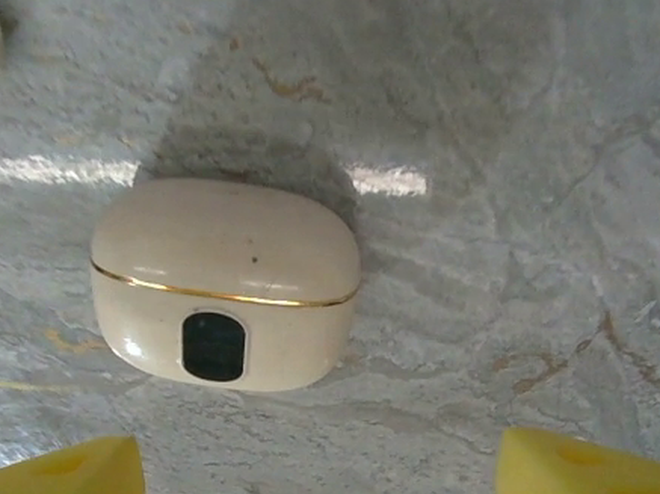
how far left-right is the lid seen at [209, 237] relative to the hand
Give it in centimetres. 2.1 to the left
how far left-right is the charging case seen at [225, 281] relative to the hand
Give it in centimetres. 1.8 to the left
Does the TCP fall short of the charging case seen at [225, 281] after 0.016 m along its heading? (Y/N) Y
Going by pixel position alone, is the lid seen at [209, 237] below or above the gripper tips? above
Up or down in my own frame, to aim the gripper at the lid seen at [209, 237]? up
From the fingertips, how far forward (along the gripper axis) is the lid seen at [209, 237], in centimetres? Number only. 3.1
